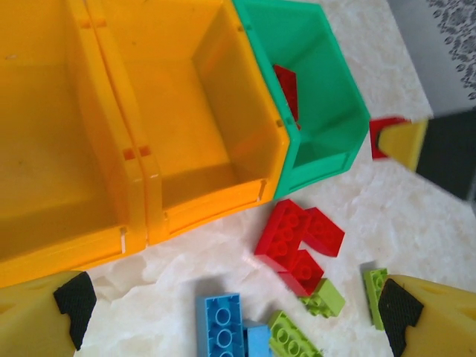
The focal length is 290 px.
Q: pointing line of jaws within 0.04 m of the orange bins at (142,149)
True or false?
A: false
